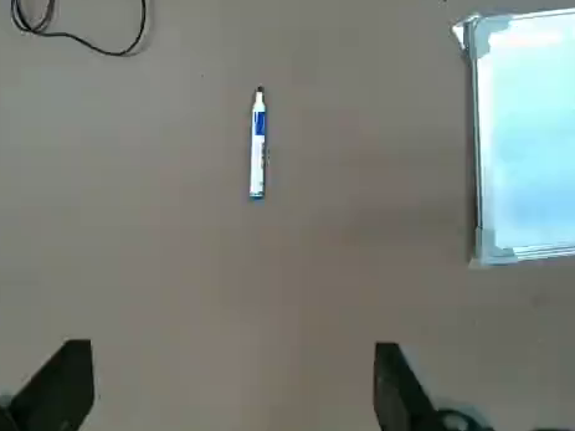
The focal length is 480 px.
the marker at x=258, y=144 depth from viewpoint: 23.0 in
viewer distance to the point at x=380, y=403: 5.2 in
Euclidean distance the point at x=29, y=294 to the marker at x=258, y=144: 14.3 in
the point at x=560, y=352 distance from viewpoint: 25.7 in
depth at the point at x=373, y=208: 24.0 in
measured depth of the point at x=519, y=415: 26.4 in
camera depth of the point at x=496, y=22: 22.0 in
